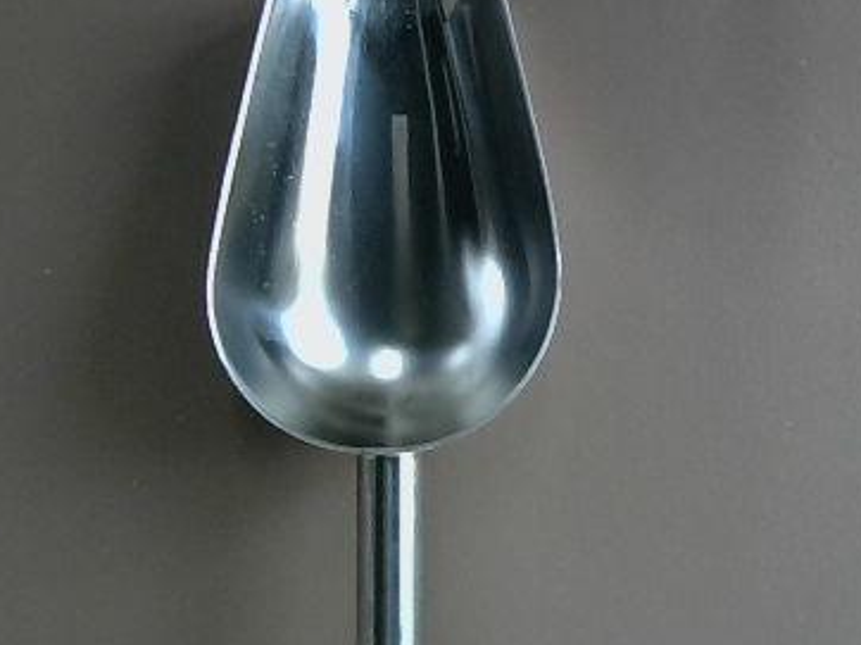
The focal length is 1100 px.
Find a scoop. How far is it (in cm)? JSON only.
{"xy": [384, 274], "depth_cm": 31.5}
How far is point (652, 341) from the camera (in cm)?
34.3
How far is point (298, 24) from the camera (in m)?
0.320
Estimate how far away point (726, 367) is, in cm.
34.3
